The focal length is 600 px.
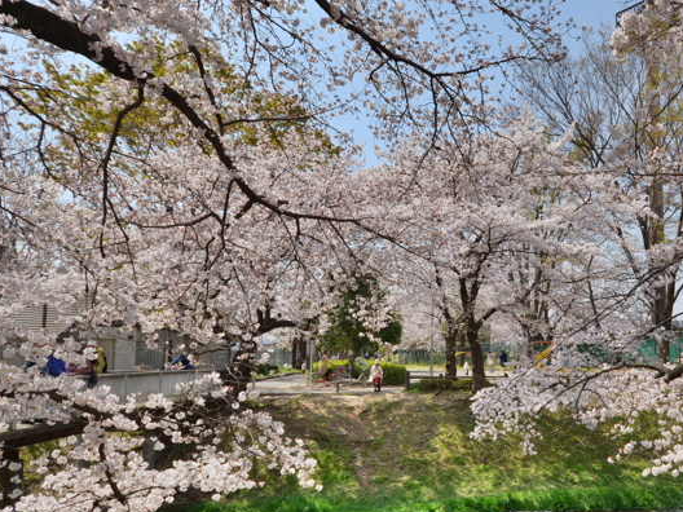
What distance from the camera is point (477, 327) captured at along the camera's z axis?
700 inches

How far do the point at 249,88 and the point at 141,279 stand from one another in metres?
4.47

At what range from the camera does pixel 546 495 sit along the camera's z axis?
1327cm

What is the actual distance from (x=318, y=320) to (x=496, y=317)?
6.45 m

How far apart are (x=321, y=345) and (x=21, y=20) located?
19.1 meters

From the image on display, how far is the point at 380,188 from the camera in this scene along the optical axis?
18.4m

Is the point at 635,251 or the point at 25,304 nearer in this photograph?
the point at 25,304

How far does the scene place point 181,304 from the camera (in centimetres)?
1103

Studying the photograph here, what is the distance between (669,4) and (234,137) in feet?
34.2

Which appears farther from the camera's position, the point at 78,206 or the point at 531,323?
the point at 531,323

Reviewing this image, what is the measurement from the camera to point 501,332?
80.0 feet

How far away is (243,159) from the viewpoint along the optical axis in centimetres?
1353

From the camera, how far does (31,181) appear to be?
351 inches

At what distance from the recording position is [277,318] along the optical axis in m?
19.1

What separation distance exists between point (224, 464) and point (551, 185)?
1208 cm

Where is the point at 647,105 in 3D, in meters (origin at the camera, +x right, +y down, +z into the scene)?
(3.03, -1.51, 5.53)

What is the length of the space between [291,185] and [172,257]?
209 inches

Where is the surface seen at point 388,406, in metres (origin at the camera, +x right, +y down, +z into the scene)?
(1.60, 4.93, 19.25)

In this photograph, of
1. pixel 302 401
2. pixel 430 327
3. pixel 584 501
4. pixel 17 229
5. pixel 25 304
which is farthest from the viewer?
pixel 430 327

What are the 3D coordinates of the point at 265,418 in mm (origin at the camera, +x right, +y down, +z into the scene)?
(-885, 2041, 7672)

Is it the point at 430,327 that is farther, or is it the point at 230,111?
the point at 430,327

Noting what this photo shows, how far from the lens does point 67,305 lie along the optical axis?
45.0 feet

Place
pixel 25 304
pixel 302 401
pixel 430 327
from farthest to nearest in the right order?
pixel 430 327 → pixel 302 401 → pixel 25 304
